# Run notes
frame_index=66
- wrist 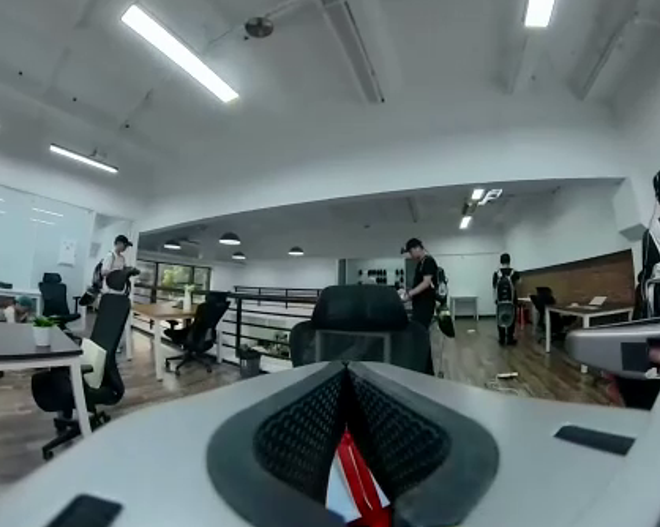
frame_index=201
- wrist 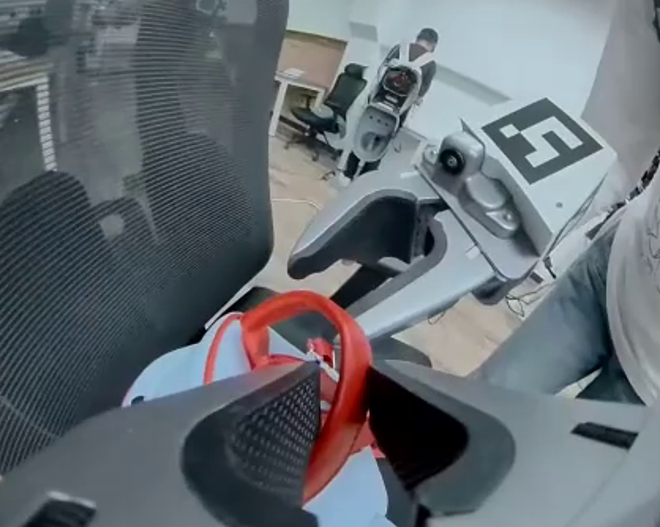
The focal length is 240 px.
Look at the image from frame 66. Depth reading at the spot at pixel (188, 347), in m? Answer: 2.64 meters
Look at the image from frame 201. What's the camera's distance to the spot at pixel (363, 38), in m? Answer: 2.04 meters
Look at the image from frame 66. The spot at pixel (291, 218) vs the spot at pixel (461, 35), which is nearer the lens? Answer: The spot at pixel (461, 35)
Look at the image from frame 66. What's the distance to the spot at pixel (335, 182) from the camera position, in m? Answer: 2.69 meters
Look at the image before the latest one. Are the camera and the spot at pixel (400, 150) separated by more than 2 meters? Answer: Yes
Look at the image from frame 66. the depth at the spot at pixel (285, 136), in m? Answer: 3.09 meters
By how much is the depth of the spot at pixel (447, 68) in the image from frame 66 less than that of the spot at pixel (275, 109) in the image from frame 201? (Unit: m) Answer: 0.57 meters
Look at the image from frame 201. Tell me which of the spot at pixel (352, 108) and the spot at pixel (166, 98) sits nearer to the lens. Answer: The spot at pixel (166, 98)
